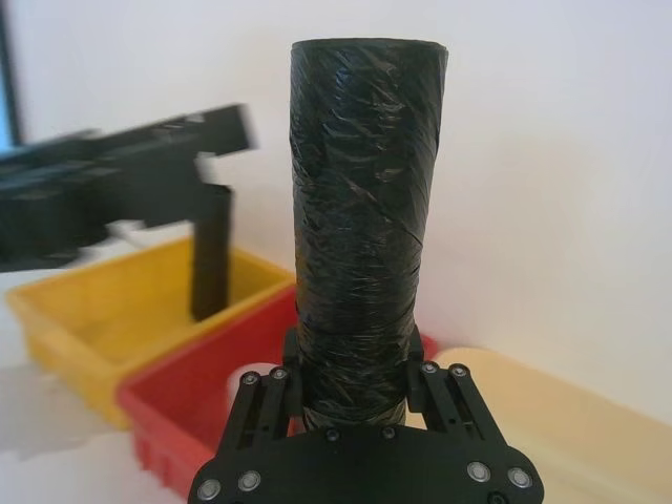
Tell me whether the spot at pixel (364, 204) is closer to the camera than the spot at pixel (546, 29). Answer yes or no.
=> yes
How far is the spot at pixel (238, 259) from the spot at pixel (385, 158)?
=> ~44.6 centimetres
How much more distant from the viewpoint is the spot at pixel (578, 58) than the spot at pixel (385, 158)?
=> ~19.1 centimetres
